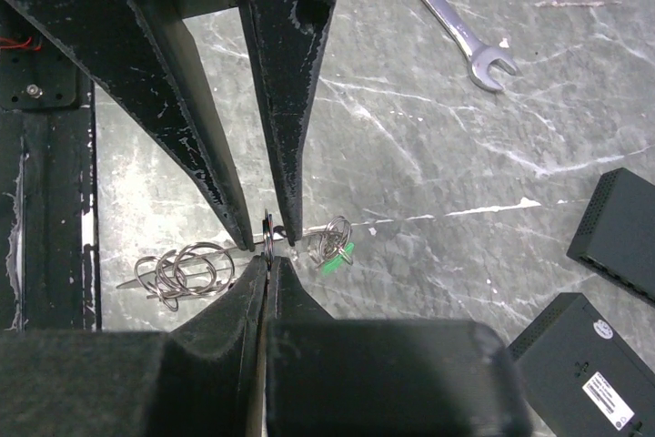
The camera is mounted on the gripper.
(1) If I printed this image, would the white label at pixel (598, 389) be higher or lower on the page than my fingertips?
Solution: lower
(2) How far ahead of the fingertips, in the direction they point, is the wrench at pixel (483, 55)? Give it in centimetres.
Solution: 31.8
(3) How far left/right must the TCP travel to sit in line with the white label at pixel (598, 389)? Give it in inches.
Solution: right: 10.9
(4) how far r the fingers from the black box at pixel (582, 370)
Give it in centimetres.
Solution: 35.0
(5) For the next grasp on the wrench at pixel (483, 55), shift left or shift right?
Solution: right
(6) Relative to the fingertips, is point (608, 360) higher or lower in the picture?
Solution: lower
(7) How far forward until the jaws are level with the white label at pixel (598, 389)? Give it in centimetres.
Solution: 2.5
